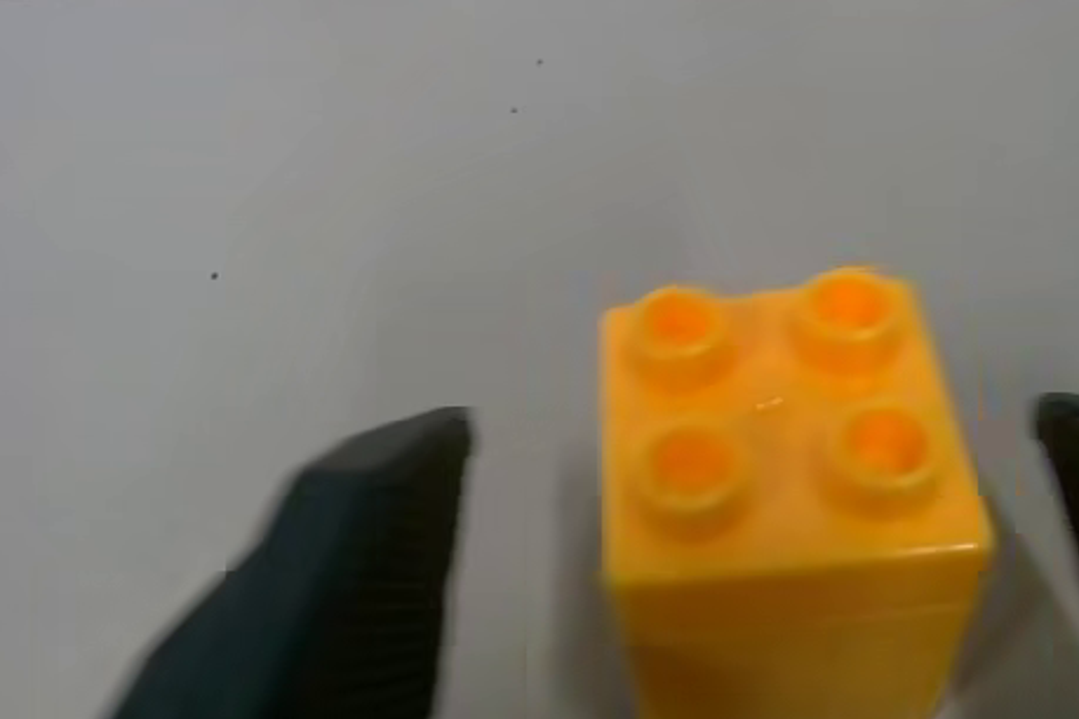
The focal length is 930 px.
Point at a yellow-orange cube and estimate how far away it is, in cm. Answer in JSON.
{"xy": [800, 529], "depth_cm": 7.8}
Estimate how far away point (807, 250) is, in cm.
14.8
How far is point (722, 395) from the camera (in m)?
0.09
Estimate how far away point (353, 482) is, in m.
0.08
